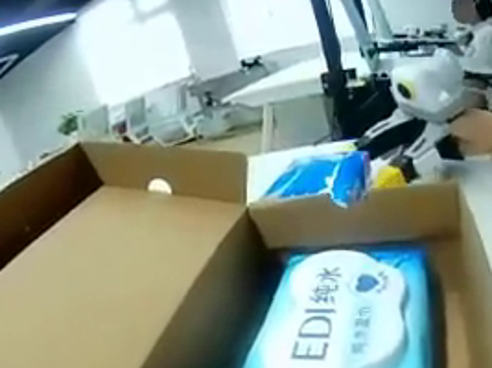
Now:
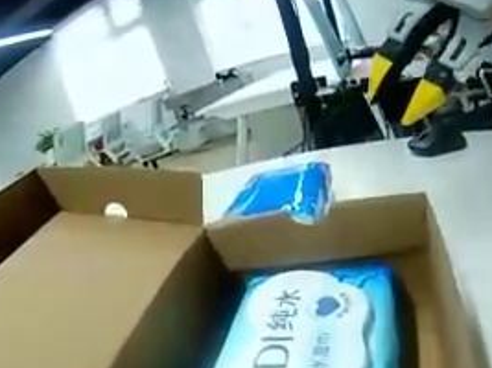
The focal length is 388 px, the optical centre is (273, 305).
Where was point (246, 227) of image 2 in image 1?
[287, 208]
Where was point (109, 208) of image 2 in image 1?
[153, 184]
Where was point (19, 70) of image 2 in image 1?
[42, 53]
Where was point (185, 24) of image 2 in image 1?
[211, 12]
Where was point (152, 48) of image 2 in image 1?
[177, 34]
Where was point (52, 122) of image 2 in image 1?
[75, 105]
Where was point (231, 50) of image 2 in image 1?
[255, 38]
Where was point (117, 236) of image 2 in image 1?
[160, 212]
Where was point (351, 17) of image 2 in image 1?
[379, 11]
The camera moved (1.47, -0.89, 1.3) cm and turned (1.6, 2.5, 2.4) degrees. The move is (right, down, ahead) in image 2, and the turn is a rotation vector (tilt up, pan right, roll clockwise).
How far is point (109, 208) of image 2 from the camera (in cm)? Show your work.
Same point in image 1: (153, 184)
Lens distortion: too large to triangulate
Estimated depth: about 27.6 cm
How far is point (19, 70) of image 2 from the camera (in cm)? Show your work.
Same point in image 1: (42, 53)
Lens distortion: too large to triangulate
Estimated depth: about 382.3 cm
